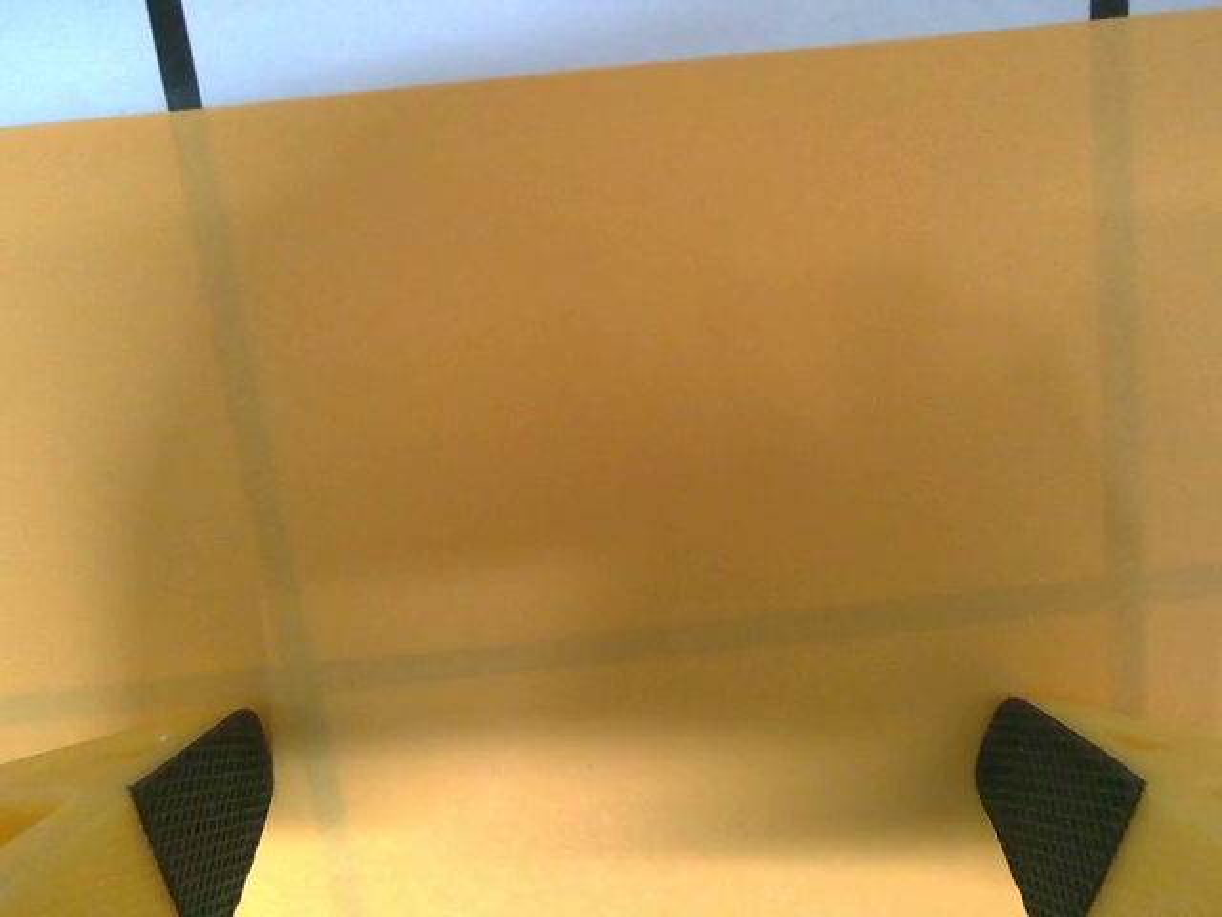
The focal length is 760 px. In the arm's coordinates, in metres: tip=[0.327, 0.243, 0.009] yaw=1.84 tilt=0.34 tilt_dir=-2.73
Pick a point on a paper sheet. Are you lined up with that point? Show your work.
Paper sheet: at (634, 447)
Where the gripper would land: (627, 744)
Offset right in the image ≈ 0.002 m
Offset up in the image ≈ 0.037 m
Image right, in the arm's axes = (cos(yaw), sin(yaw)) = (cos(1.84), sin(1.84)) = (-0.266, 0.964)
Image up, in the arm's axes = (-sin(yaw), cos(yaw)) = (-0.964, -0.266)
Move = offset right · image right + offset up · image up = 0.002 · (-0.266, 0.964) + 0.037 · (-0.964, -0.266) = (-0.036, -0.008) m
Goal = tip + move = (0.327, 0.243) + (-0.036, -0.008) = (0.291, 0.235) m
Length of the move = √((-0.036)² + (-0.008)²) = 0.037 m
Lined up (within 0.02 m)? 0.037 ≥ 0.02, so no
